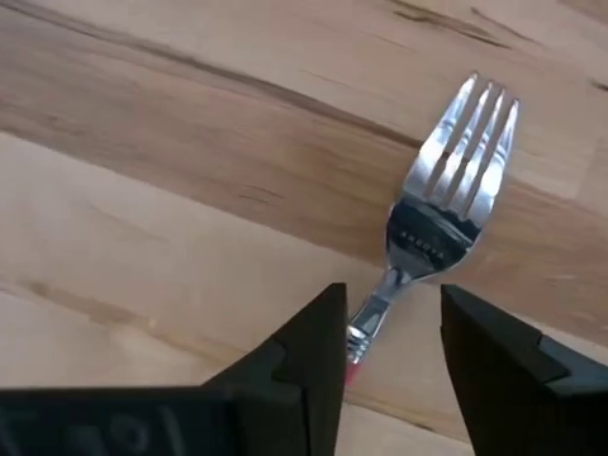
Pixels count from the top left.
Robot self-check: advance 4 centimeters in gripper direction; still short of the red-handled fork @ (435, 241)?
No.

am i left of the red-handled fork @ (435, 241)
Yes.

